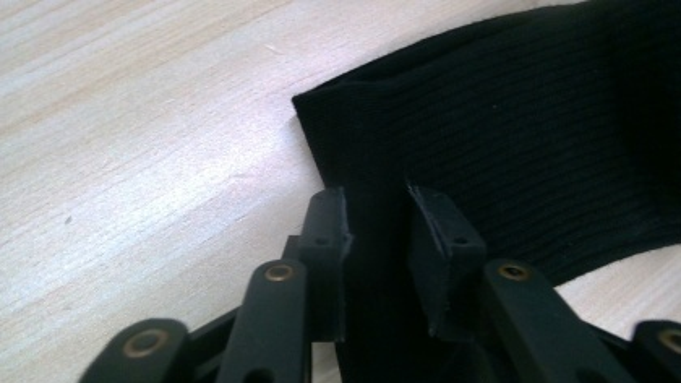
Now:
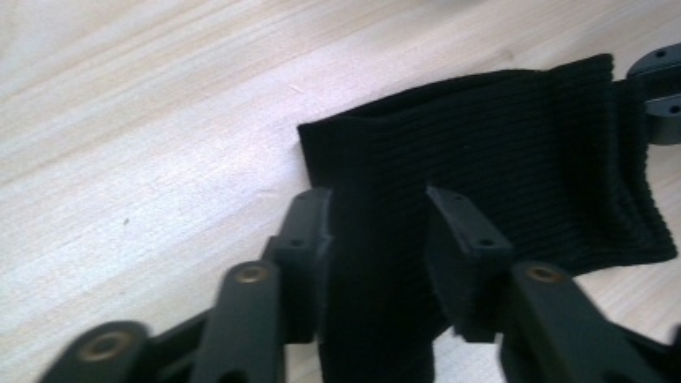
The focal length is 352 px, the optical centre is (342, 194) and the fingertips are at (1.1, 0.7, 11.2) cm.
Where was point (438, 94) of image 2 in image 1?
[456, 44]
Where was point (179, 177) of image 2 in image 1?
[132, 163]
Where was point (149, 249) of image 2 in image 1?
[99, 252]
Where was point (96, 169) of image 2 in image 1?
[26, 157]
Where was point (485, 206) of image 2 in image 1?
[520, 178]
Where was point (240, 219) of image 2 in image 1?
[211, 212]
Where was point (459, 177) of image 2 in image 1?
[488, 144]
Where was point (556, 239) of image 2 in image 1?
[617, 210]
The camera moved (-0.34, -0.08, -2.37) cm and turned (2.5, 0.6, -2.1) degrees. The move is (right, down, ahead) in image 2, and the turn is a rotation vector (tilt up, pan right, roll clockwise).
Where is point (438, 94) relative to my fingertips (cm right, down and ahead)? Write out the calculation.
Same point in image 1: (456, 44)
Lens distortion: small
Without the rotation = (456, 44) rotated by (-2.5, -0.6, 2.1) degrees = (455, 66)
Parallax in y = 66 - 94 = -28 px
Pixels from centre = 66 - 194 = -128 px
Depth = (focal length · move down - pixels from centre · move ahead) / parallax = (352 · (-0.08) - (-128) · (-2.37)) / (-28) = (-28.16 - 303.36) / (-28) = -331.52 / (-28) = 11.8 cm
Right of the camera = (x - centre x) · depth / focal length = (438 - 342) · 11.8 / 352 = 3.2 cm
Down from the camera = (y - centre y) · depth / focal length = (94 - 194) · 11.8 / 352 = -3.4 cm
Offset = (right, down, depth) - fingertips = (3.2, -3.4, 11.8) - (1.1, 0.7, 11.2) = (2.1, -4.1, 0.6) cm
Between the fingers? no
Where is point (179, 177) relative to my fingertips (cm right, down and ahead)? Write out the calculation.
Same point in image 1: (132, 163)
Lens distortion: small
Without the rotation = (132, 163) rotated by (-2.5, -0.6, 2.1) degrees = (129, 171)
Parallax in x = 129 - 179 = -50 px
Pixels from centre = 129 - 342 = -213 px
Depth = (focal length · move right - pixels from centre · move ahead) / parallax = (352 · (-0.34) - (-213) · (-2.37)) / (-50) = (-119.68 - 504.81) / (-50) = -624.49 / (-50) = 12.5 cm
Right of the camera = (x - centre x) · depth / focal length = (179 - 342) · 12.5 / 352 = -5.8 cm
Down from the camera = (y - centre y) · depth / focal length = (177 - 194) · 12.5 / 352 = -0.6 cm
Offset = (right, down, depth) - fingertips = (-5.8, -0.6, 12.5) - (1.1, 0.7, 11.2) = (-6.9, -1.3, 1.3) cm
Between the fingers? no
